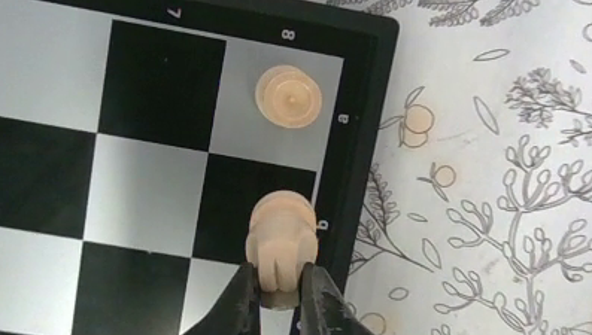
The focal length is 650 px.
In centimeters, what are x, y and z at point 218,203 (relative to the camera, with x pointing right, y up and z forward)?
(-2.3, -1.0, 18.6)

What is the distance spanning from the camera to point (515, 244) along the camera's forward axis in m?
0.21

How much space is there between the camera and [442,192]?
208 millimetres

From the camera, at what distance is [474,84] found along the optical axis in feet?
0.67

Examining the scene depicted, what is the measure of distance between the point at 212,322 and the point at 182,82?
0.09 metres

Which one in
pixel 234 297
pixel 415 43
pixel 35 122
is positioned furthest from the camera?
pixel 415 43

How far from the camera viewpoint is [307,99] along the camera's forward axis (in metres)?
0.17

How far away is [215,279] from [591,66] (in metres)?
0.13

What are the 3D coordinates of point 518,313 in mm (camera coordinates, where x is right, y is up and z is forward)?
(75, -49, 217)

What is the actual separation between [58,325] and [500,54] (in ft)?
0.52

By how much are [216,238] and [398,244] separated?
0.199 ft

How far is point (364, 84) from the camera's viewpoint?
7.24 inches

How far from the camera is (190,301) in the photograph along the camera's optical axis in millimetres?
190

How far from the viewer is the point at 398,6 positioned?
0.20 metres

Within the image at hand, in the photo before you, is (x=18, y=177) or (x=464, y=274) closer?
(x=18, y=177)

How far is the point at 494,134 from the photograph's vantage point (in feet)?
0.68

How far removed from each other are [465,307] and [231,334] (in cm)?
13.7

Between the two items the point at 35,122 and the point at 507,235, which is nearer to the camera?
the point at 35,122

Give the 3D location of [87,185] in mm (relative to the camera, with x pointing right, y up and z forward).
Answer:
(-59, -5, 182)

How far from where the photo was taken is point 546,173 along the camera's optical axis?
20.9cm

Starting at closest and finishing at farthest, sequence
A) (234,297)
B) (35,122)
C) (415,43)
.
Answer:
(234,297)
(35,122)
(415,43)

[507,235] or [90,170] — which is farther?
[507,235]

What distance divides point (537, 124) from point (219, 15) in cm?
10.5
